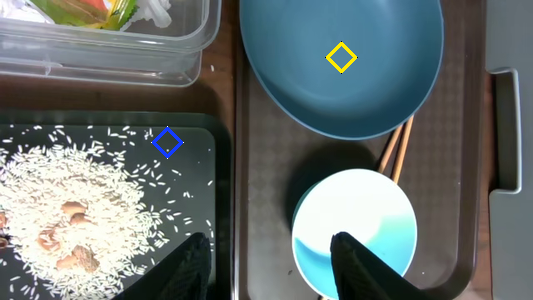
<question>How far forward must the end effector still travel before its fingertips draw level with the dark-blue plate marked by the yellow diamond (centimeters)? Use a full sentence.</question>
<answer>The fingertips would draw level with the dark-blue plate marked by the yellow diamond after a forward move of 22.9 cm.</answer>
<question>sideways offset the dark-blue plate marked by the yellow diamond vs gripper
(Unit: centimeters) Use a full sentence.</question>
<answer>Measured sideways from the fingers, the position of the dark-blue plate marked by the yellow diamond is 7.8 cm right.</answer>
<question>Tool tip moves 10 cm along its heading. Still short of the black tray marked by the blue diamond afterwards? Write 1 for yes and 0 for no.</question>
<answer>1</answer>
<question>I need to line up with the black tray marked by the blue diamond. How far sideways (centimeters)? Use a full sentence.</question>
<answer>The off-center distance of the black tray marked by the blue diamond from the gripper centerline is 9.0 cm left.</answer>
